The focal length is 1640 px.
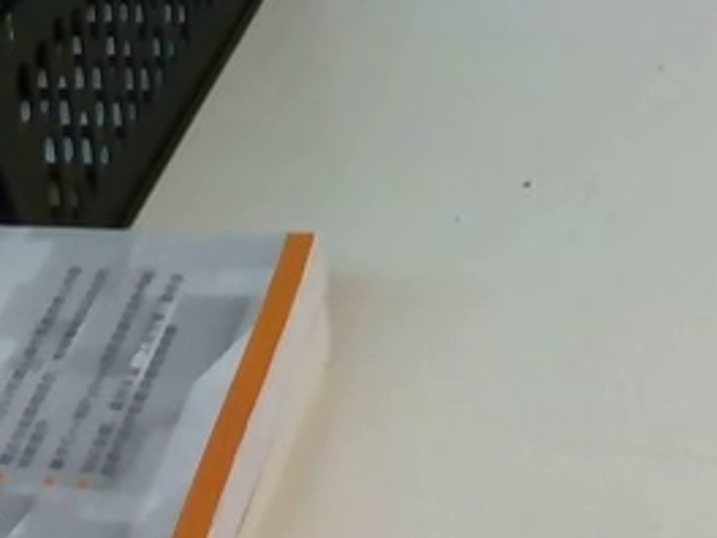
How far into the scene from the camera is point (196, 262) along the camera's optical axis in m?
0.446

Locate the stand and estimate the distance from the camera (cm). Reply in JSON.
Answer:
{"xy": [118, 20], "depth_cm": 52.4}

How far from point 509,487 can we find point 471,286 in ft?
0.270

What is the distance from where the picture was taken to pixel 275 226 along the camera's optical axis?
530mm

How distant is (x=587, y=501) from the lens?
0.427 meters

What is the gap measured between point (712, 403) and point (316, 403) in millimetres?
107

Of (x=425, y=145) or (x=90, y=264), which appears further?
(x=425, y=145)

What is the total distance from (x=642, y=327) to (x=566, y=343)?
0.072 feet

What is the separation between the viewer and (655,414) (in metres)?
0.449

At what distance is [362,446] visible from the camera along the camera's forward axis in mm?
449

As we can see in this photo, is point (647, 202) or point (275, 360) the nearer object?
point (275, 360)

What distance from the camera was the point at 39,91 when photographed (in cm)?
47.4

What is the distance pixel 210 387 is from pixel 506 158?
0.176m

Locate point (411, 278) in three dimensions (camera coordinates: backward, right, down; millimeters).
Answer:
(-503, 16, 3)

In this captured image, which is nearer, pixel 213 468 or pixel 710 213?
pixel 213 468

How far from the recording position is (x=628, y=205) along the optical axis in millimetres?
520

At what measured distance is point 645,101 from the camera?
563mm

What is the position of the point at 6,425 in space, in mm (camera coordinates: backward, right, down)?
(-405, -87, 39)
